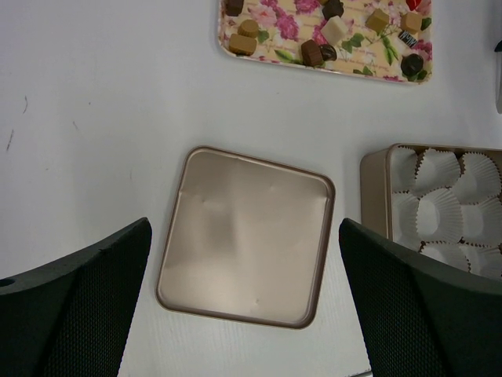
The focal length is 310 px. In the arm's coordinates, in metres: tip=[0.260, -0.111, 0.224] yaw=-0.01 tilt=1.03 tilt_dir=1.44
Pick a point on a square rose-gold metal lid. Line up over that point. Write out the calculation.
Square rose-gold metal lid: at (244, 236)
Where the gripper would land: (210, 231)
Error right in the image ≈ 0.039 m
Error up in the image ≈ -0.006 m
Image right, in the arm's axes = (cos(yaw), sin(yaw)) = (cos(-0.01), sin(-0.01)) = (1.000, -0.010)
Image up, in the arm's axes = (-sin(yaw), cos(yaw)) = (0.010, 1.000)
Move = error right × image right + error up × image up = 0.039 × (1.000, -0.010) + (-0.006) × (0.010, 1.000) = (0.039, -0.006) m
Target = tip + move = (0.260, -0.111) + (0.039, -0.006) = (0.299, -0.117) m
Length of the move = √(0.039² + (-0.006)²) = 0.039 m
Lined up to begin with (within 0.02 m)? 0.039 ≥ 0.02, so no
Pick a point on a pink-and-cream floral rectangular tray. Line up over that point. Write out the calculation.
Pink-and-cream floral rectangular tray: at (286, 19)
Where the gripper would land: (210, 231)
Error right in the image ≈ 0.091 m
Error up in the image ≈ 0.270 m
Image right, in the arm's axes = (cos(yaw), sin(yaw)) = (cos(-0.01), sin(-0.01)) = (1.000, -0.010)
Image up, in the arm's axes = (-sin(yaw), cos(yaw)) = (0.010, 1.000)
Move = error right × image right + error up × image up = 0.091 × (1.000, -0.010) + 0.270 × (0.010, 1.000) = (0.094, 0.269) m
Target = tip + move = (0.260, -0.111) + (0.094, 0.269) = (0.354, 0.158) m
Length of the move = √(0.094² + 0.269²) = 0.285 m
Lined up to begin with (within 0.02 m)? 0.285 ≥ 0.02, so no
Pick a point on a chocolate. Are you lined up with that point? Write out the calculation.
Chocolate: at (311, 53)
Where the gripper would land: (210, 231)
Error right in the image ≈ 0.116 m
Error up in the image ≈ 0.213 m
Image right, in the arm's axes = (cos(yaw), sin(yaw)) = (cos(-0.01), sin(-0.01)) = (1.000, -0.010)
Image up, in the arm's axes = (-sin(yaw), cos(yaw)) = (0.010, 1.000)
Move = error right × image right + error up × image up = 0.116 × (1.000, -0.010) + 0.213 × (0.010, 1.000) = (0.118, 0.212) m
Target = tip + move = (0.260, -0.111) + (0.118, 0.212) = (0.378, 0.101) m
Length of the move = √(0.118² + 0.212²) = 0.243 m
Lined up (within 0.02 m)? 0.243 ≥ 0.02, so no
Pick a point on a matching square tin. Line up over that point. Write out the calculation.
Matching square tin: at (375, 188)
Where the gripper would land: (210, 231)
Error right in the image ≈ 0.193 m
Error up in the image ≈ 0.050 m
Image right, in the arm's axes = (cos(yaw), sin(yaw)) = (cos(-0.01), sin(-0.01)) = (1.000, -0.010)
Image up, in the arm's axes = (-sin(yaw), cos(yaw)) = (0.010, 1.000)
Move = error right × image right + error up × image up = 0.193 × (1.000, -0.010) + 0.050 × (0.010, 1.000) = (0.194, 0.048) m
Target = tip + move = (0.260, -0.111) + (0.194, 0.048) = (0.454, -0.063) m
Length of the move = √(0.194² + 0.048²) = 0.200 m
Lined up to begin with (within 0.02 m)? 0.200 ≥ 0.02, so no
